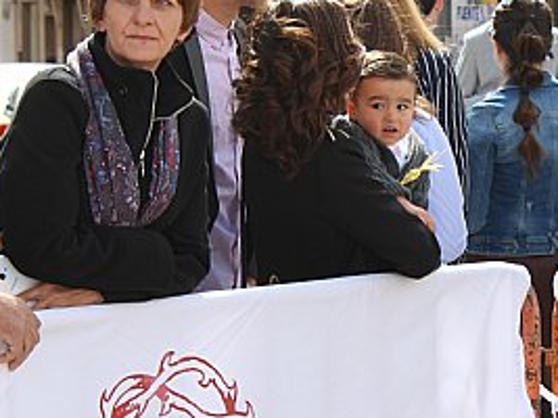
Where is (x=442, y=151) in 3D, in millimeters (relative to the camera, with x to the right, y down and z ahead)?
(508, -179, 6263)

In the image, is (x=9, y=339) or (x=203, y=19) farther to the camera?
(x=203, y=19)

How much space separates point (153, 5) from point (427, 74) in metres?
1.99

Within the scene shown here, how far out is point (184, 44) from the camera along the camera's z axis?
19.5 ft

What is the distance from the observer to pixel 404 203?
5.23 metres

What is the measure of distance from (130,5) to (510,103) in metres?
2.73

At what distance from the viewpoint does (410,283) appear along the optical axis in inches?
207

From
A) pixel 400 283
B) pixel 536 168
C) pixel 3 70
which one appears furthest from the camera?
pixel 3 70

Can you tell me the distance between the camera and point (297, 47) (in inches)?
208

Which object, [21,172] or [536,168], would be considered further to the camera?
[536,168]

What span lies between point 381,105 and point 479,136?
69.6 inches

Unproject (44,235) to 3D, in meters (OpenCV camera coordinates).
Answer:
(-0.53, 0.06, 4.64)

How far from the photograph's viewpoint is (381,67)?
5686 mm

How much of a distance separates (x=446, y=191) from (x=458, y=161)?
0.59 meters

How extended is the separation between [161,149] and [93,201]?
0.73 ft

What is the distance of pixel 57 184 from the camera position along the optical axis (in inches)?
183

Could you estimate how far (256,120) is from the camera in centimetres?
529

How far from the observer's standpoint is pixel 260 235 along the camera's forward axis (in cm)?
540

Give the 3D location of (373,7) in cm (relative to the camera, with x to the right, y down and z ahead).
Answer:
(29, -62, 623)

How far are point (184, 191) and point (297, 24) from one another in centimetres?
66

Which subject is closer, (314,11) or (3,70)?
(314,11)

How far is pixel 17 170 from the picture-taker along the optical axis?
15.3 feet

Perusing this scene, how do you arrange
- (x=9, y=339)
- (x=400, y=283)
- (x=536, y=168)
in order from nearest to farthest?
1. (x=9, y=339)
2. (x=400, y=283)
3. (x=536, y=168)
